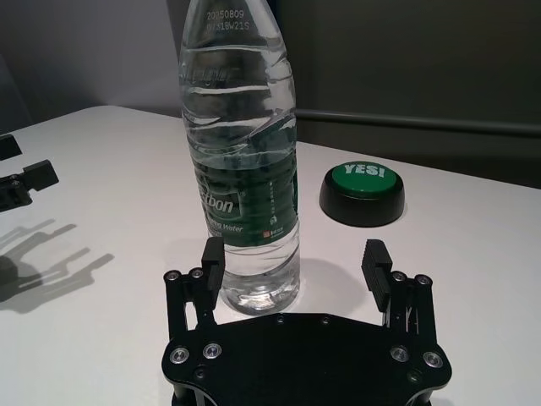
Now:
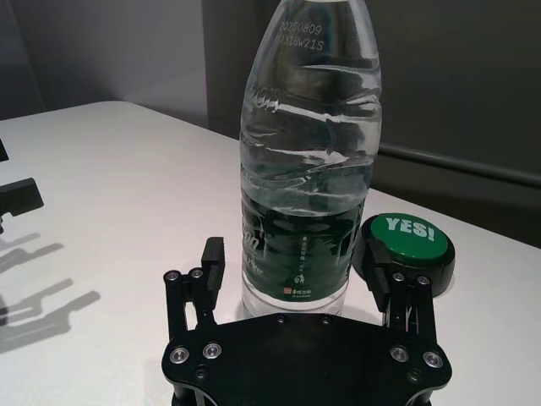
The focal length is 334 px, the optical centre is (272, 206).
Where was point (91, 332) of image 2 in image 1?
[111, 281]
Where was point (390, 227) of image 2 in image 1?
[348, 171]
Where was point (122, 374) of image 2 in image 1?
[141, 304]
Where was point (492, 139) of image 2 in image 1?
[454, 96]
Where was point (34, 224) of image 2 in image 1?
[47, 213]
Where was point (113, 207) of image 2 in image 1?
[113, 192]
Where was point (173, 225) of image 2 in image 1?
[167, 198]
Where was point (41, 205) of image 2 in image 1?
[57, 181]
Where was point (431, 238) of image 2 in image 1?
[381, 175]
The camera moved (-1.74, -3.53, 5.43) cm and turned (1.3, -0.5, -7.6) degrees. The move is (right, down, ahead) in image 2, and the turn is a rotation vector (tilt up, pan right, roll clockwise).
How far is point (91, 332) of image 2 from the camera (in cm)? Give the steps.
In image 1: (111, 281)
Lens distortion: small
With the camera's turn undone = (111, 281) rotated by (-1.3, 0.5, 7.6) degrees = (105, 267)
Shift in y = 267 − 332 = -65 px
Pixels from centre = 267 − 206 = 61 px
Depth = (focal length × move down − pixels from centre × move ahead) ÷ shift = (334 × (-3.53) − 61 × 5.43) ÷ (-65) = (-1179.02 − 331.23) ÷ (-65) = -1510.25 ÷ (-65) = 23.2 cm
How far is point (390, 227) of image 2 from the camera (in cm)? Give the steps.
In image 1: (348, 171)
Lens distortion: small
With the camera's turn undone = (348, 171) rotated by (-1.3, 0.5, 7.6) degrees = (354, 189)
Shift in y = 189 − 227 = -38 px
Pixels from centre = 189 − 206 = -17 px
Depth = (focal length × move down − pixels from centre × move ahead) ÷ shift = (334 × (-3.53) − (-17) × 5.43) ÷ (-38) = (-1179.02 − (-92.31)) ÷ (-38) = -1086.71 ÷ (-38) = 28.6 cm
